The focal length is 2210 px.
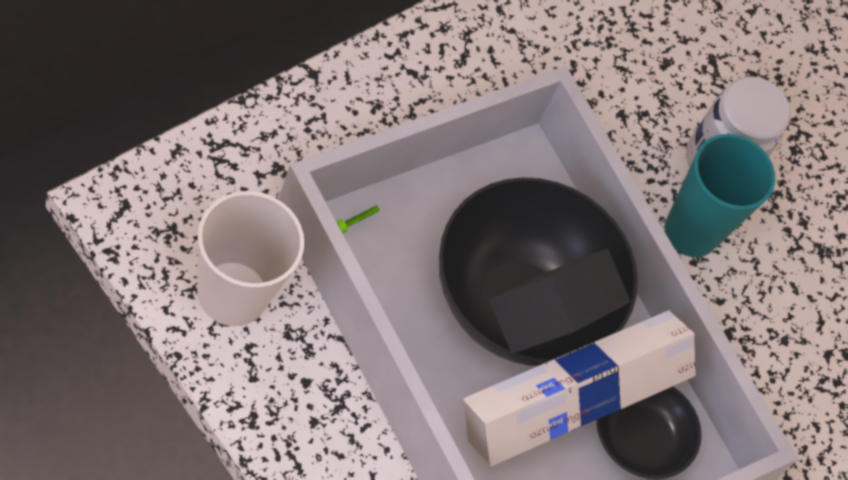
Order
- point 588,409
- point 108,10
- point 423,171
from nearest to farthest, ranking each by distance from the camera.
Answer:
point 588,409, point 423,171, point 108,10

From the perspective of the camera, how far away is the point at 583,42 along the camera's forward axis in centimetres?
195.2

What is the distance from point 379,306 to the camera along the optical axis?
5.600 feet

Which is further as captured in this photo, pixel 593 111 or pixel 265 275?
pixel 593 111

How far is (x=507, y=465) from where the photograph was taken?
175.0 cm

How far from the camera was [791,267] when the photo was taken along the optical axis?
6.213ft

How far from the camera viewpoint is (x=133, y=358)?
249.9 cm

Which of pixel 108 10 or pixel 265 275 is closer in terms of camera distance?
pixel 265 275

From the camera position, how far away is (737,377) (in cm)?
174.7

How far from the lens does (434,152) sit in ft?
6.042

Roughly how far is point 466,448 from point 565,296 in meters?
0.156

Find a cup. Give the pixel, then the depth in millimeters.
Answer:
(246,254), 1765 millimeters

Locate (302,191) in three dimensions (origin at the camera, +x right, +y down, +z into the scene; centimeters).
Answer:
(-9.6, -3.8, 174.1)

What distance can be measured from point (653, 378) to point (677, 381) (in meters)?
0.026

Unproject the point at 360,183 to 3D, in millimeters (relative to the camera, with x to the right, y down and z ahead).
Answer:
(-52, -47, 1822)

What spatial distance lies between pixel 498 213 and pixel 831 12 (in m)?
0.420

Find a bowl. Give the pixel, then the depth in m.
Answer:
(521,249), 1.833 m

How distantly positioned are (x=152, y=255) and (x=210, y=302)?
0.246ft

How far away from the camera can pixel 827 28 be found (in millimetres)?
2018
